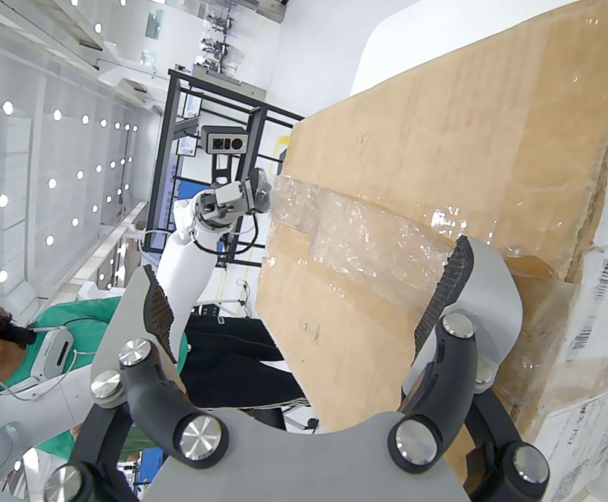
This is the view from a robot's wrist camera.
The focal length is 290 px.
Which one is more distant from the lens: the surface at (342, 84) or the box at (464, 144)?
the surface at (342, 84)
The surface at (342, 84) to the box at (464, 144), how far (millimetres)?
2323 mm
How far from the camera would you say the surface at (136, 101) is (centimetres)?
490.2 cm
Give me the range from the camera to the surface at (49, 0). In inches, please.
129.8 in
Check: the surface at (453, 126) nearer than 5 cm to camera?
no
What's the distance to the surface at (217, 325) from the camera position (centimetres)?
110.3 cm
